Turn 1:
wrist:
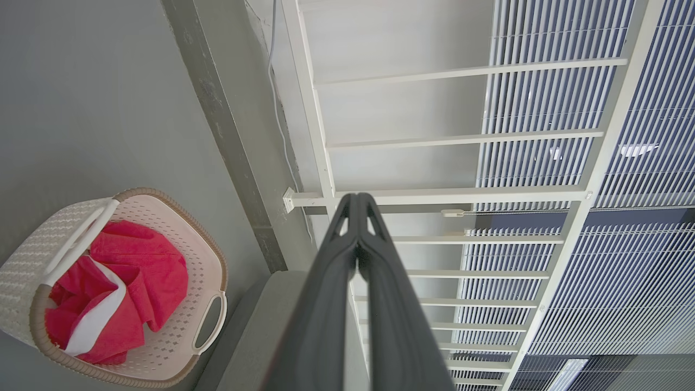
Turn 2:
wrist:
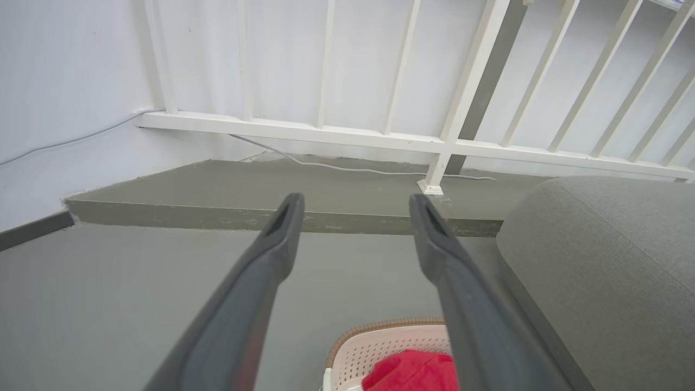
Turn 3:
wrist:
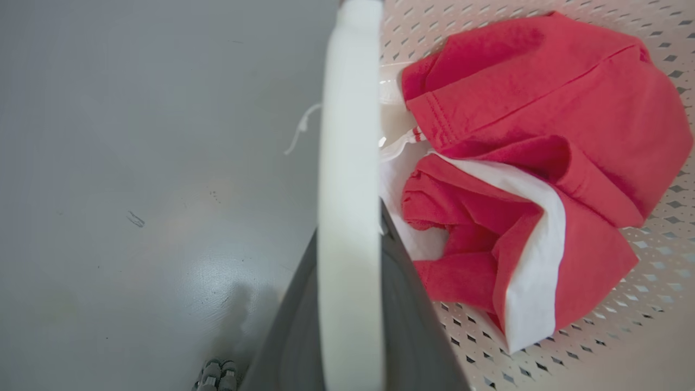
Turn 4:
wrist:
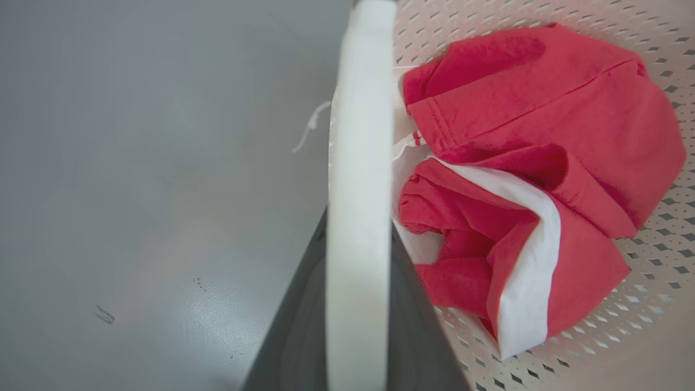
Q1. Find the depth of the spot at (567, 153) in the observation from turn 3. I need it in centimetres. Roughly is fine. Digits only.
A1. 15

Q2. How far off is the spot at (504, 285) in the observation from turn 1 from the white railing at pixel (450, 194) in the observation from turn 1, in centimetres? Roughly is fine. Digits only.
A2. 59

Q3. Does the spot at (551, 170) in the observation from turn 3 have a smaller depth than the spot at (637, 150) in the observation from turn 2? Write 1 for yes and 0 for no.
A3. 1

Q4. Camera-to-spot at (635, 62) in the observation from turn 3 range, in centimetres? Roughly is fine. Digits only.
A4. 15

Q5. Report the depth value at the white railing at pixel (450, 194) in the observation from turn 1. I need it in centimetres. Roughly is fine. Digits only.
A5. 87

